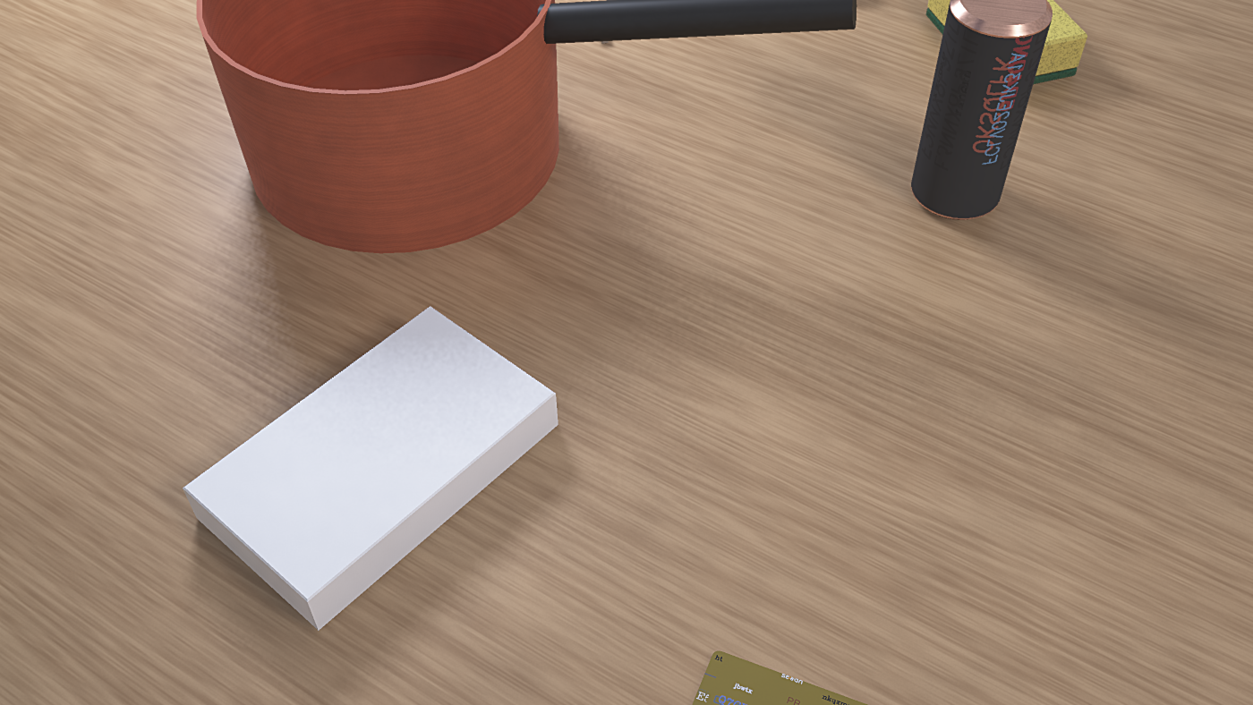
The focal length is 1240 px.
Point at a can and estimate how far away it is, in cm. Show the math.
Position in the image: (977, 104)
Opposite edges: (930, 95), (1024, 115)
Apparent span = √((1024 - 930)² + (115 - 95)²) = 96 px
Physical span ≈ 5.2 cm
Distance = focal length × physical span / apparent span = 1240 × 5.2 / 96 = 67.2 cm
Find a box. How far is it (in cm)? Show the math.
Position in the image: (371, 463)
Opposite edges: (246, 563), (493, 350)
Apparent span = √((493 - 246)² + (563 - 350)²) = 326 px
Physical span ≈ 15.8 cm
Distance = focal length × physical span / apparent span = 1240 × 15.8 / 326 = 60.1 cm
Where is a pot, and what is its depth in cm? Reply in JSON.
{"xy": [436, 130], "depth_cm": 66.0}
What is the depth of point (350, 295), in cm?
69.7
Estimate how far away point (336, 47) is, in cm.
82.1
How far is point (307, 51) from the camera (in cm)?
80.7
